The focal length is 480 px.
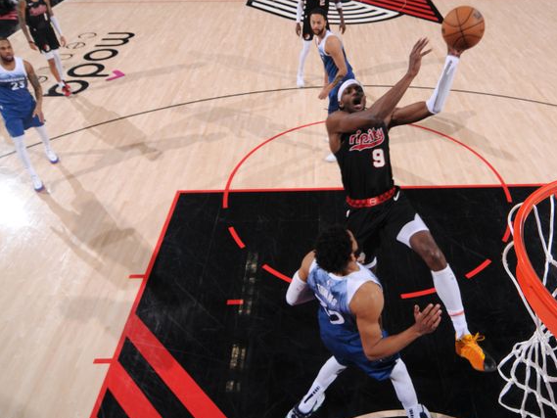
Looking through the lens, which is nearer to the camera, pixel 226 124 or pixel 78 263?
pixel 78 263

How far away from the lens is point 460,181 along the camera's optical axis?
225 inches

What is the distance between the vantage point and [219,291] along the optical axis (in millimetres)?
4548

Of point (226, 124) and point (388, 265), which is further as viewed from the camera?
point (226, 124)

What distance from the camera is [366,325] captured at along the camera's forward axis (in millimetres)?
2600

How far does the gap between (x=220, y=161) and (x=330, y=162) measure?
1.44 metres

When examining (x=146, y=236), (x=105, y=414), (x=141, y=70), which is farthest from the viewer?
(x=141, y=70)

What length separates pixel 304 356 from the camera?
12.8ft

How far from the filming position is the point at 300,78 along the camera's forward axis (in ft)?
26.4

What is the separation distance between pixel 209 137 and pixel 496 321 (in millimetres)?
4483

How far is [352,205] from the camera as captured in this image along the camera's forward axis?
3955 millimetres

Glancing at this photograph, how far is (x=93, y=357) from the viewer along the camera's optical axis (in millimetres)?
4093

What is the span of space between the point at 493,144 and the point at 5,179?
251 inches

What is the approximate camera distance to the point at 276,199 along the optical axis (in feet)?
18.4

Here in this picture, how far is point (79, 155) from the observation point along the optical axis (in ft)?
21.8

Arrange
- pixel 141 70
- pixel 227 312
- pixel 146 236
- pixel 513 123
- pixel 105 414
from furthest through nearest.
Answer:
pixel 141 70, pixel 513 123, pixel 146 236, pixel 227 312, pixel 105 414

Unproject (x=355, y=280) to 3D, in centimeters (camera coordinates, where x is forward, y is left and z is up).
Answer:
(267, -44, -40)

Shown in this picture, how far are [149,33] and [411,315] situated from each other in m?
8.73

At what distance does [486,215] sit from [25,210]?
17.1ft

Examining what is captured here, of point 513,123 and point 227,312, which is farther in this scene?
point 513,123

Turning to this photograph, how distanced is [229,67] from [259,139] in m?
2.73

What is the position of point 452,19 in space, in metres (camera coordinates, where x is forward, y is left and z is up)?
(3.54, -1.31, 1.43)

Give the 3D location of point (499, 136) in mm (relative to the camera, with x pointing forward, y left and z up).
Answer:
(6556, -3116, 1021)
